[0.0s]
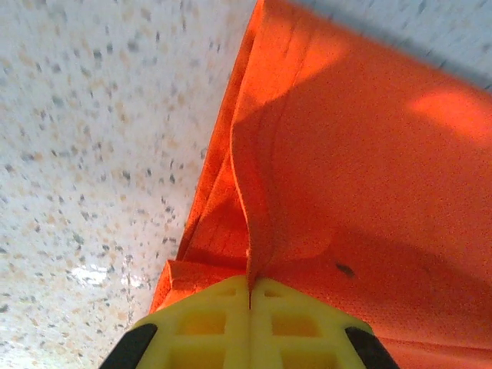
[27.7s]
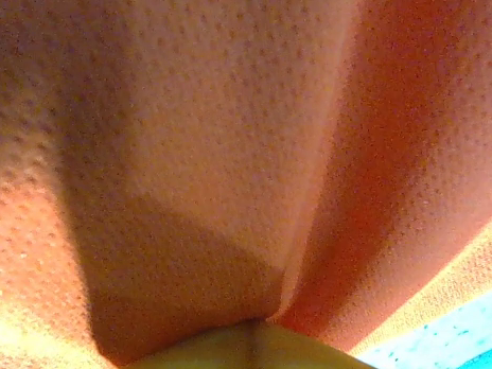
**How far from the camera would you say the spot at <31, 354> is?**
Depth: 7.5 centimeters.

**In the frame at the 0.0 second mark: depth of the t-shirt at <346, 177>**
The camera is 12.8 centimeters from the t-shirt at <346, 177>.

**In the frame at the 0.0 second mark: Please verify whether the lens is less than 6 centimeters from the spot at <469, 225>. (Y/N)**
N.

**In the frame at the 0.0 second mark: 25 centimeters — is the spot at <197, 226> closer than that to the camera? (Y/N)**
Y.

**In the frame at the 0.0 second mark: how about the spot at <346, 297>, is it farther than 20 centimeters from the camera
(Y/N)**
N.

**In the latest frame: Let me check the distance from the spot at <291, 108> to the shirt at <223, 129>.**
Close to 1.1 centimeters.

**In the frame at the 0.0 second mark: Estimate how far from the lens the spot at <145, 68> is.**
It's roughly 10.7 centimeters from the lens.

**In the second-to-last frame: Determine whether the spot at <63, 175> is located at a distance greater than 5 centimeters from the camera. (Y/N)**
Y.

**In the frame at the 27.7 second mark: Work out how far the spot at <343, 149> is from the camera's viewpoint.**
The spot at <343, 149> sits about 7.2 centimeters away.

